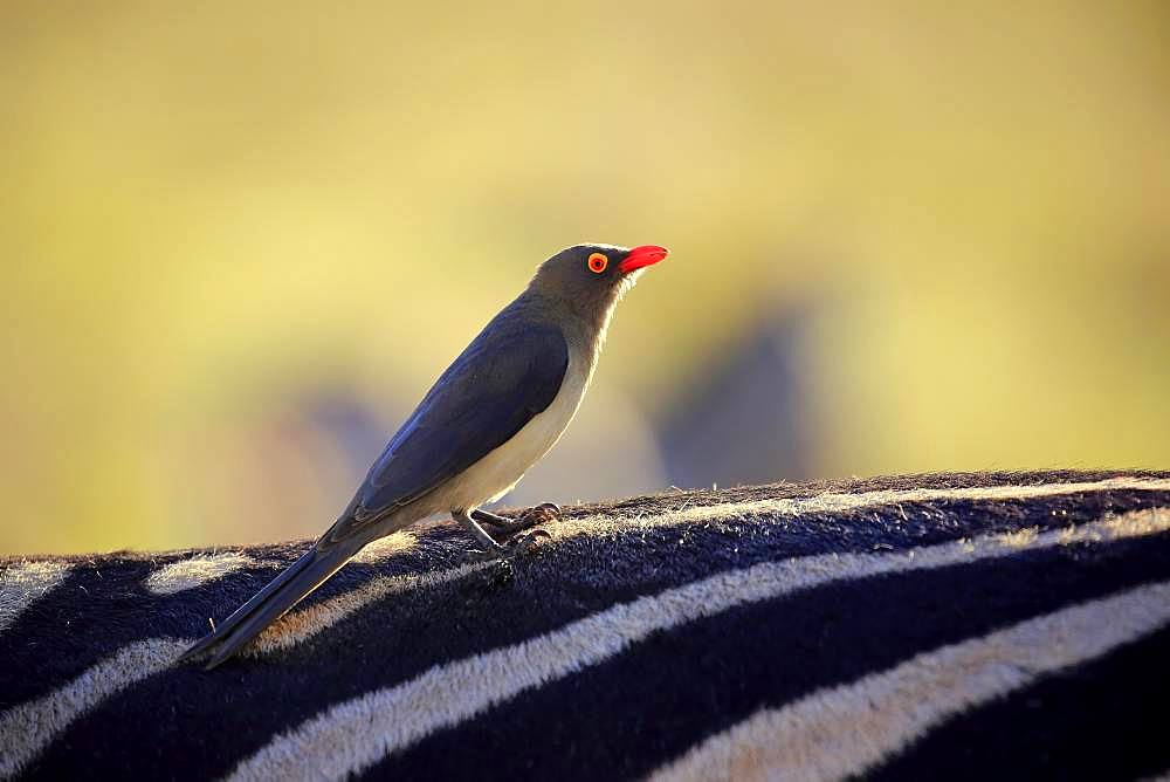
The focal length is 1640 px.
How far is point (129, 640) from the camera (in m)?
0.407
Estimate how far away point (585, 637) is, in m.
0.379
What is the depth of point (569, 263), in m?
0.570
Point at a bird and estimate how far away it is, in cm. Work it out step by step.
Position in the image: (470, 430)
Edges: (207, 669), (663, 247)
Span in the image = √((663 - 207)² + (669 - 247)²) = 621 px
Real span ≈ 19.3 cm
Depth = focal length × real span / span in the image = 1640 × 19.3 / 621 = 51.0 cm
